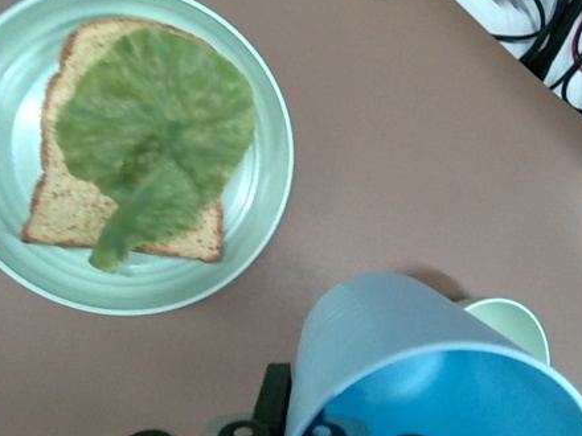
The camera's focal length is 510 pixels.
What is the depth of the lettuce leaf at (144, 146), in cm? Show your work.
Real size ~ 9.9 cm
Edges: (80, 82), (204, 206)
Size in the image = sqrt((204 - 80)**2 + (206 - 82)**2) = 175 px
Depth = focal length * real size / size in the image = 510 * 9.9 / 175 = 28.9 cm
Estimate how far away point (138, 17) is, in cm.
30.9
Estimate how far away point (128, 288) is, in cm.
32.6
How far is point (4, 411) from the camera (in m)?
0.313
